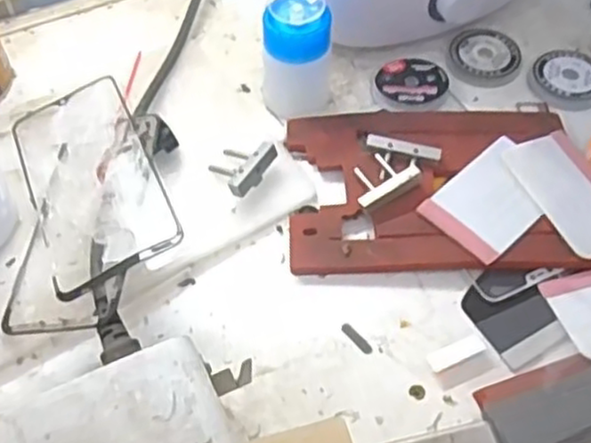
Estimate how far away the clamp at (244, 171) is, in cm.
42.2
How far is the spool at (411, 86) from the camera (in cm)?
46.2
